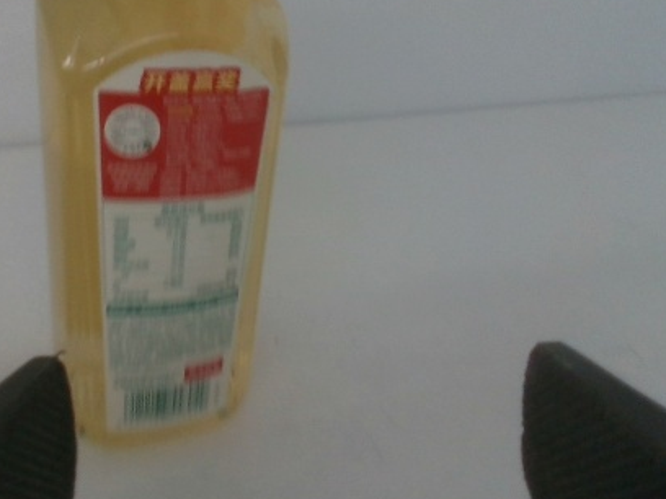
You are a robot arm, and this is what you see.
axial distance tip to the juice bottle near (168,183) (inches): 2.9
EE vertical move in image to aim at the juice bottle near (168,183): up
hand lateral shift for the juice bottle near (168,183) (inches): left 1.1
